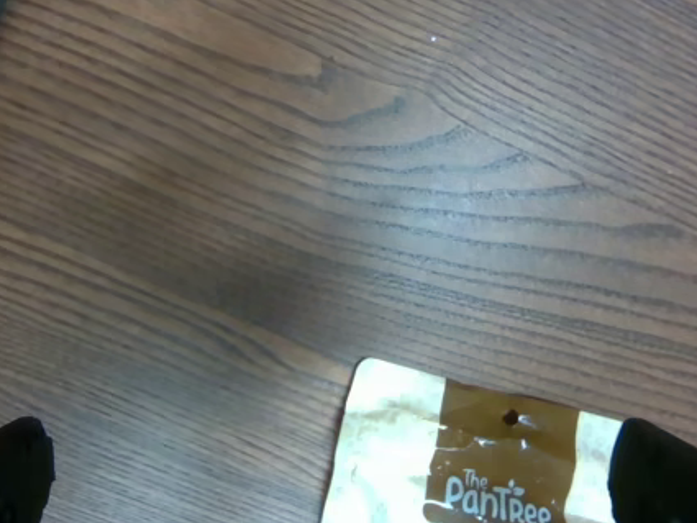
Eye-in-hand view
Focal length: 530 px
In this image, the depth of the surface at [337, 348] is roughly 25.4 centimeters.
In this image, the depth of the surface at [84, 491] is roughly 25.3 centimeters.
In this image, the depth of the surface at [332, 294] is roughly 25.0 centimeters.
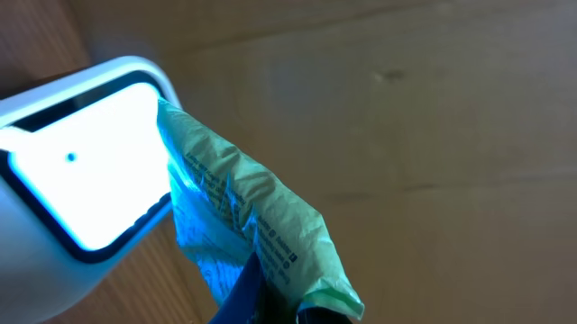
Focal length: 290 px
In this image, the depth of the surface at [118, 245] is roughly 13.8 centimeters.
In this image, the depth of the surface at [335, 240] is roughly 27.3 centimeters.
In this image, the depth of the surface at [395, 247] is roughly 26.6 centimeters.
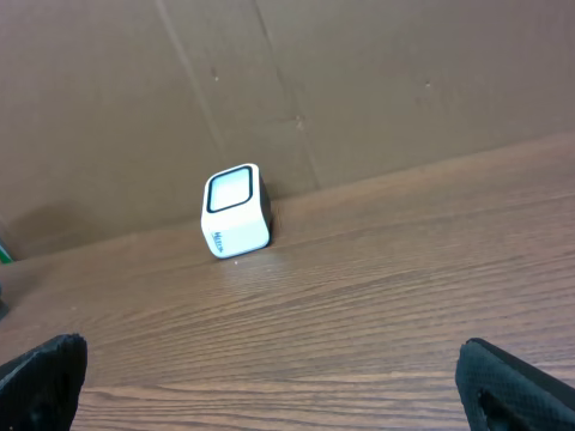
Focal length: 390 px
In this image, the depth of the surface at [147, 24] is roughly 57.5 centimeters.
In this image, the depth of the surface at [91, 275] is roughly 67.2 centimeters.
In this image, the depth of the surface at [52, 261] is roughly 81.7 centimeters.
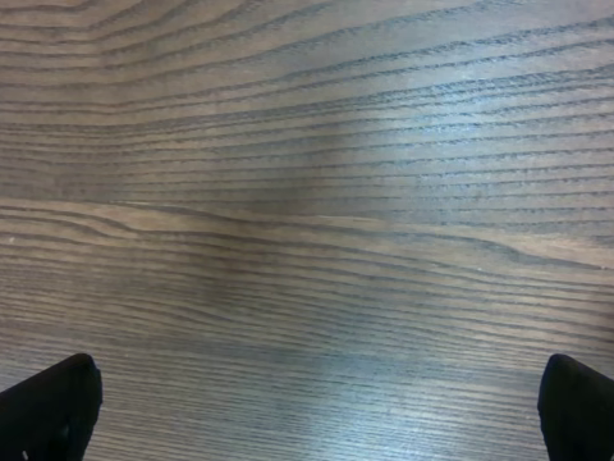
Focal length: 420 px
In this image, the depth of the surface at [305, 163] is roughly 20.7 centimeters.
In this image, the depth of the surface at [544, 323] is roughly 20.6 centimeters.
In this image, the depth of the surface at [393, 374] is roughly 21.9 centimeters.
